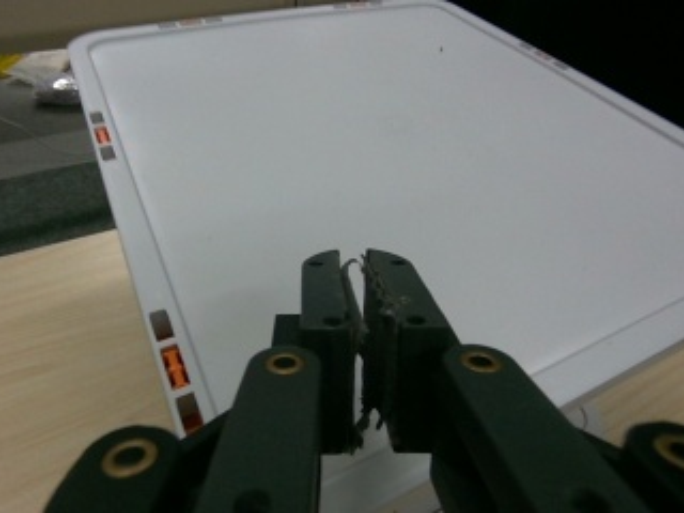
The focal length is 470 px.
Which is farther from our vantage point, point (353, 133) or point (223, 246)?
point (353, 133)

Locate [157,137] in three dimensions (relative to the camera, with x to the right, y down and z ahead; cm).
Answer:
(-7.2, -4.6, 17.7)

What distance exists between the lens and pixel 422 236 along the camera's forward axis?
6.23 inches

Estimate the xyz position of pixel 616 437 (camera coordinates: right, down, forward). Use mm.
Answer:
(175, 115, 304)

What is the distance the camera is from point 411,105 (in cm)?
21.8

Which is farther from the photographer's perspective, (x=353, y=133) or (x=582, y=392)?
(x=353, y=133)

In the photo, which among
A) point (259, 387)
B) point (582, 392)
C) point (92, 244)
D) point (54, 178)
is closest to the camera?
point (259, 387)

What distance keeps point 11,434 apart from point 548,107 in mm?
338

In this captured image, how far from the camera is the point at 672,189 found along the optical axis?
18.9 centimetres

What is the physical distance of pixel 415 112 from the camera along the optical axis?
214mm

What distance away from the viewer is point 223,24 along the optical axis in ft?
0.850

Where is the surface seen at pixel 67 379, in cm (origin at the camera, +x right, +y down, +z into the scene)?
(-17.3, 7.7, 28.1)

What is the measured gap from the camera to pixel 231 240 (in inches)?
5.70

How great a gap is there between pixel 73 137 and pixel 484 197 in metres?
1.666

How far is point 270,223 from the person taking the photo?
0.500 ft

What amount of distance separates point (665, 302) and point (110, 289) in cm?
32.8

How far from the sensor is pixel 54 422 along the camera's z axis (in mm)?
262

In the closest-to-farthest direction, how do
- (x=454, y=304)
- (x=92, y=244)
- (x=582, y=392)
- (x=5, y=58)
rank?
(x=582, y=392)
(x=454, y=304)
(x=92, y=244)
(x=5, y=58)

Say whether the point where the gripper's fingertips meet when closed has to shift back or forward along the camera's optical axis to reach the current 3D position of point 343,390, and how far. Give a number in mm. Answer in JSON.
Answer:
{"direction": "back", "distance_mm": 35}

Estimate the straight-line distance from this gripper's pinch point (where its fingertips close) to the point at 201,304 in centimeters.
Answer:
4.4

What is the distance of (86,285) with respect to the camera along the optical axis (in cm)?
33.2

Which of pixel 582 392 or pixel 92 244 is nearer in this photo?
pixel 582 392

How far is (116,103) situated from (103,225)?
1188 millimetres

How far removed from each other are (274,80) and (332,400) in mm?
182

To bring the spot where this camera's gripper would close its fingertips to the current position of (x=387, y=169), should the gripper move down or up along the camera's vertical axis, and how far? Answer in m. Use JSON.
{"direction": "up", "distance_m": 0.041}

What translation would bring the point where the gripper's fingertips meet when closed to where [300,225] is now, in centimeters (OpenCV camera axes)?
(-1.7, -1.8, 4.0)

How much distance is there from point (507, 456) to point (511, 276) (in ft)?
0.339
